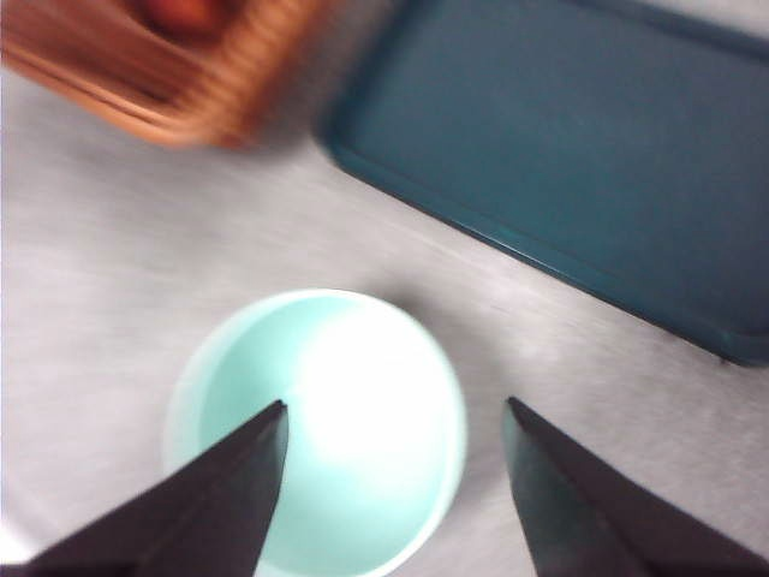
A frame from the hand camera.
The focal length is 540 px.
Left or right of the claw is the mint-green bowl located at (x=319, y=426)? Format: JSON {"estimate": "left"}
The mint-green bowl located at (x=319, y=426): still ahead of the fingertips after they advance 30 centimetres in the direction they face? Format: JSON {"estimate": false}
